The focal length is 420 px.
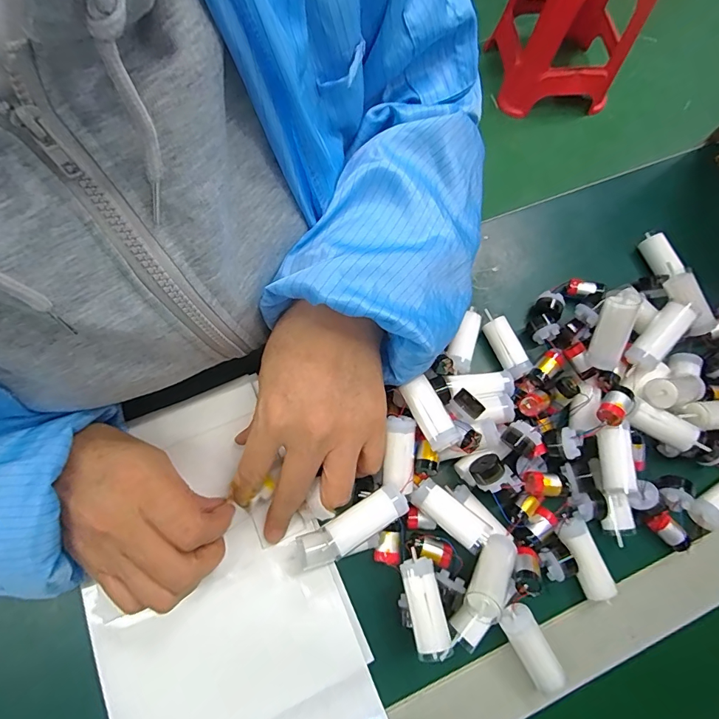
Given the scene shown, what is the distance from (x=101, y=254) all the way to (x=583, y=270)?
0.392m

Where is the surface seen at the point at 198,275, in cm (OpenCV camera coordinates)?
(-7.9, -4.1, 20.3)

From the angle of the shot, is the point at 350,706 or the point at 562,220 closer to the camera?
the point at 350,706

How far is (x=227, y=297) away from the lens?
22.2 centimetres

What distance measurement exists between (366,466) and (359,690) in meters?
0.142

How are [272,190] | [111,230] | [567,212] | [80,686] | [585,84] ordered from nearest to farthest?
[111,230], [272,190], [80,686], [567,212], [585,84]

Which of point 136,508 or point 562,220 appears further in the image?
point 562,220

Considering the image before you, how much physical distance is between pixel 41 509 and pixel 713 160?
61.1 cm

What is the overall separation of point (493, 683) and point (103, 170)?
0.364 m

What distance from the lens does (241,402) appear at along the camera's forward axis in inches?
12.09

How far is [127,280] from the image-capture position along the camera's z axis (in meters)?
0.191

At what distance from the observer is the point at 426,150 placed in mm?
272

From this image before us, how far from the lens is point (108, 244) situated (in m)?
0.183

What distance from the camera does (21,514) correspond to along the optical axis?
0.220 metres

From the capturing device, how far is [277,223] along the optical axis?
0.767ft

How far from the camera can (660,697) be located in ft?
2.342

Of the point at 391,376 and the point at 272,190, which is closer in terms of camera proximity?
the point at 272,190

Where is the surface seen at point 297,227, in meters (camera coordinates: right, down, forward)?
(-0.036, -0.078, 0.245)

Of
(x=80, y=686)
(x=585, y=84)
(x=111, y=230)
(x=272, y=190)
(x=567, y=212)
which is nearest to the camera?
(x=111, y=230)

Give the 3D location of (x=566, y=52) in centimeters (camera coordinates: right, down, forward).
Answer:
(75.2, -111.7, 151.2)

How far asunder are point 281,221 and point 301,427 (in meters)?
0.117

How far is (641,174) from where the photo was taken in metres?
0.412

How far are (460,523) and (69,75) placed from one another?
0.295 m
